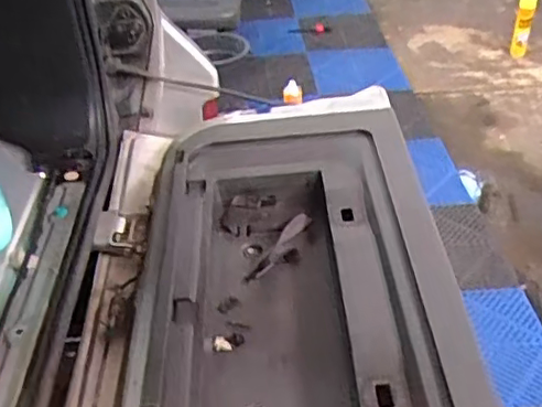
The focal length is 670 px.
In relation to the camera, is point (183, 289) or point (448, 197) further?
point (448, 197)

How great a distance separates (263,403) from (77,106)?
1.697 feet

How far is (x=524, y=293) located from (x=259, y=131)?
4.017 ft

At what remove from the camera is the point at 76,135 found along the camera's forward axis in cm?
98.4

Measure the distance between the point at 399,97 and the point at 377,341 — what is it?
7.188 feet

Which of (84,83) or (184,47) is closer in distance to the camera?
(84,83)

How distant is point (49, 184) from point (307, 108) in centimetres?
40.4

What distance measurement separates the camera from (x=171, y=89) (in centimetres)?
107.8

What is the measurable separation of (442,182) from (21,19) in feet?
5.597

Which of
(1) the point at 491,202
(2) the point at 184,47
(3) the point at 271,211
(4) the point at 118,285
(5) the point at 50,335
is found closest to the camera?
(5) the point at 50,335

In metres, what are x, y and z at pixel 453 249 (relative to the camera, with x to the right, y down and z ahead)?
(0.534, 0.136, 2.018)

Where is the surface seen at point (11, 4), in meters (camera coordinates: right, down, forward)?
(-0.347, -0.266, 0.872)

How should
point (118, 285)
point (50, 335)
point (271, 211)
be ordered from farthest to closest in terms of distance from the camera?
1. point (271, 211)
2. point (118, 285)
3. point (50, 335)

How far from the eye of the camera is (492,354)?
1.750m

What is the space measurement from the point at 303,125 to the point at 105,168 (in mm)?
303

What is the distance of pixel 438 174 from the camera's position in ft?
7.689

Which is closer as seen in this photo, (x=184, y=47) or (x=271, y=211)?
(x=271, y=211)

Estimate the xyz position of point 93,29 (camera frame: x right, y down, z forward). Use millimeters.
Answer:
(-255, -249, 942)

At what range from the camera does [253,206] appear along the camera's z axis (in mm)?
951

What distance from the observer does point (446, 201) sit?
228.1cm

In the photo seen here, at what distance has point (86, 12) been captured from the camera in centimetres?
91.6

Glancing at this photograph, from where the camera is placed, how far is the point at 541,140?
2.529 m

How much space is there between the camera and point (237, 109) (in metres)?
1.071
